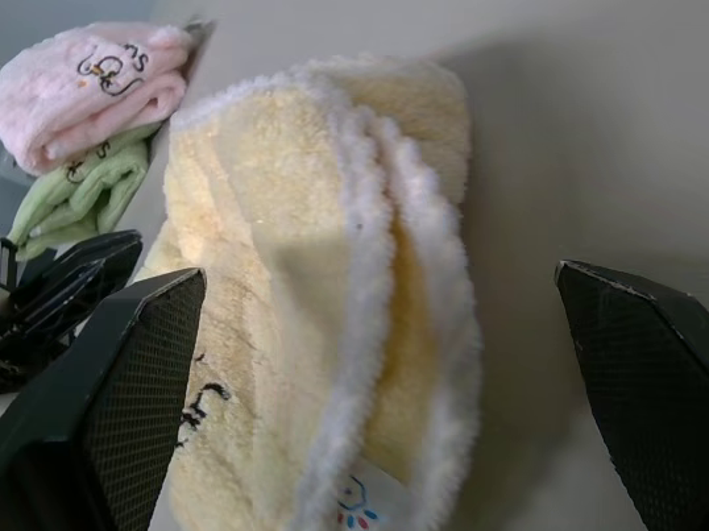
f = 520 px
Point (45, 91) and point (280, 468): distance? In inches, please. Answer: I get 15.4 inches.
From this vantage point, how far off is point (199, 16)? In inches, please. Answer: Maybe 17.6 inches.
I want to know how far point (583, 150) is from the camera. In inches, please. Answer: Roughly 4.0 inches from the viewpoint.
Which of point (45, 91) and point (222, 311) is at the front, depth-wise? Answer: Looks like point (222, 311).
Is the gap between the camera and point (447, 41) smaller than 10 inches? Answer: yes
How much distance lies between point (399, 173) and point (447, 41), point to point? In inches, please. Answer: Straight line: 3.0 inches.
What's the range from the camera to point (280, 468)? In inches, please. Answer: 4.2 inches.
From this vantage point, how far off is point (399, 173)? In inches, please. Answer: Around 3.6 inches.
